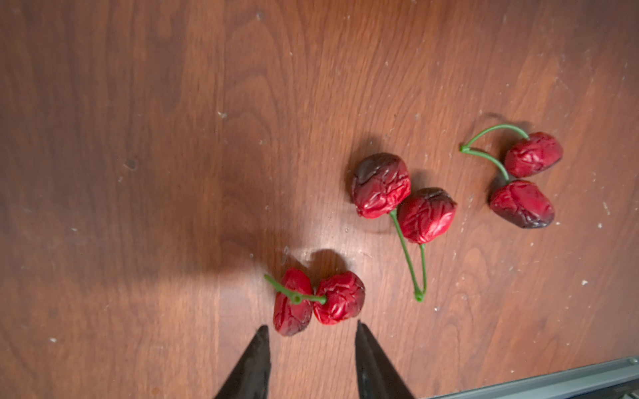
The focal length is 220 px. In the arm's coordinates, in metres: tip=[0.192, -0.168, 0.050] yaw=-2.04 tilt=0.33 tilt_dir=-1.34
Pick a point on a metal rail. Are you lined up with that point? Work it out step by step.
Metal rail: pixel (553, 379)
Going straight down, the gripper lands at: (301, 302)
Gap right in the picture ≈ 0.296 m
Gap up in the picture ≈ -0.171 m
Picture right, in the arm's axes = (cos(yaw), sin(yaw)) = (cos(-2.04), sin(-2.04)) = (-0.452, -0.892)
Picture up, in the arm's axes = (-sin(yaw), cos(yaw)) = (0.892, -0.452)
Move = gap right * picture right + gap up * picture up = 0.296 * (-0.452, -0.892) + (-0.171) * (0.892, -0.452) = (-0.286, -0.187) m
New position = tip + move = (0.192, -0.168) + (-0.286, -0.187) = (-0.094, -0.355) m
Length of the move = sqrt((-0.286)^2 + (-0.187)^2) = 0.342 m
Lined up (within 0.02 m)? 0.342 >= 0.02, so no
